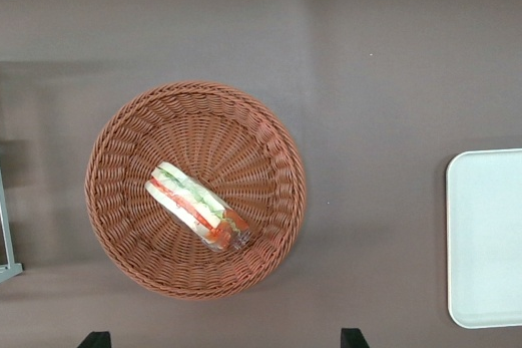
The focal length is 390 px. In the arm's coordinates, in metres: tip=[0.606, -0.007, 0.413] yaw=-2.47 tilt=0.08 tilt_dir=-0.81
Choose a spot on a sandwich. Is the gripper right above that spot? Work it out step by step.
Sandwich: pixel (198, 206)
Going straight down, the gripper lands at: (244, 204)
Gap right in the image: about -0.054 m
Gap up in the image: about 0.008 m
Image right, in the arm's axes = (cos(yaw), sin(yaw)) = (cos(-2.47), sin(-2.47)) = (-0.783, -0.622)
Image up, in the arm's axes = (-sin(yaw), cos(yaw)) = (0.622, -0.783)
Move = gap right * image right + gap up * image up = -0.054 * (-0.783, -0.622) + 0.008 * (0.622, -0.783) = (0.047, 0.027) m
New position = tip + move = (0.606, -0.007) + (0.047, 0.027) = (0.653, 0.020) m
Length of the move = sqrt(0.047^2 + 0.027^2) = 0.054 m
Lined up (within 0.02 m)? 0.054 >= 0.02, so no
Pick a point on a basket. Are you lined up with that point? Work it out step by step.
Basket: pixel (129, 147)
Going straight down, the gripper lands at: (244, 204)
Gap right in the image: about -0.162 m
Gap up in the image: about 0.083 m
Image right, in the arm's axes = (cos(yaw), sin(yaw)) = (cos(-2.47), sin(-2.47)) = (-0.783, -0.622)
Image up, in the arm's axes = (-sin(yaw), cos(yaw)) = (0.622, -0.783)
Move = gap right * image right + gap up * image up = -0.162 * (-0.783, -0.622) + 0.083 * (0.622, -0.783) = (0.178, 0.036) m
New position = tip + move = (0.606, -0.007) + (0.178, 0.036) = (0.784, 0.029) m
Length of the move = sqrt(0.178^2 + 0.036^2) = 0.182 m
Lined up (within 0.02 m)? 0.182 >= 0.02, so no
